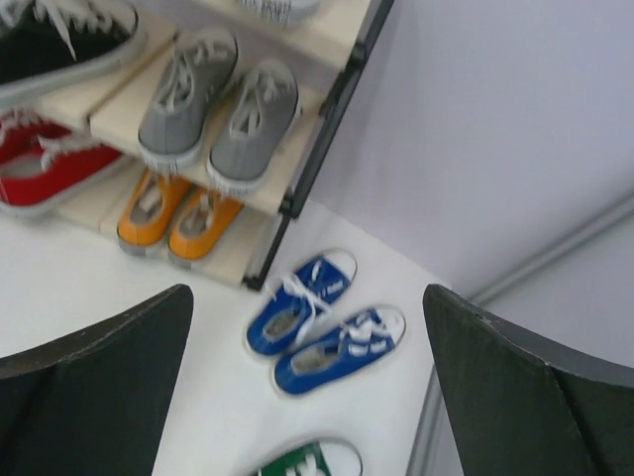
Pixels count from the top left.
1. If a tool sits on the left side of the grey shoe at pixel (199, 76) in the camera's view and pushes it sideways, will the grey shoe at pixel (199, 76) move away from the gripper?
no
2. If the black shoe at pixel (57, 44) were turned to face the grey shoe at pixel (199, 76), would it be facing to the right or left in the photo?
right
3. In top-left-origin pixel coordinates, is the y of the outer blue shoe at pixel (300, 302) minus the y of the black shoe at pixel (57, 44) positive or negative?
positive
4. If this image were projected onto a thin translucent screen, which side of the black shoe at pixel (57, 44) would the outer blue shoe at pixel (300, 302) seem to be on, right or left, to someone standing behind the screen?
left
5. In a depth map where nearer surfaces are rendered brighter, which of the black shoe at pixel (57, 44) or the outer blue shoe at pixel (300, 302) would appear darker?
the outer blue shoe
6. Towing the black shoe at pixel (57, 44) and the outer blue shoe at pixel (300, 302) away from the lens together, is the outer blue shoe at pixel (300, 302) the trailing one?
no
